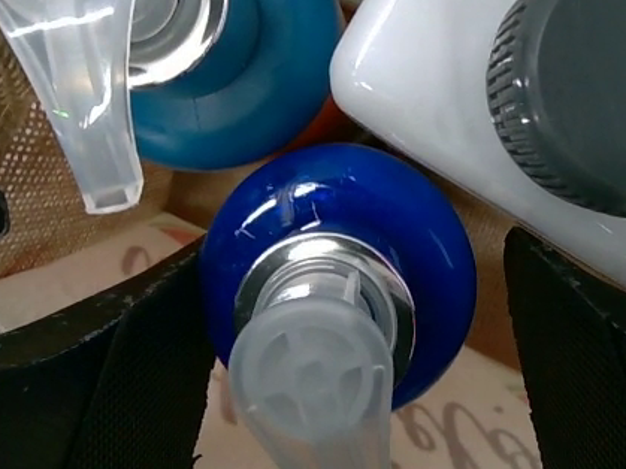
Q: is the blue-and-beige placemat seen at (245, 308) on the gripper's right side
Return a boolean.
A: This photo doesn't show any blue-and-beige placemat.
Q: At which pixel can you see the white bottle, and how far away, in inches?
A: (441, 48), 3.4 inches
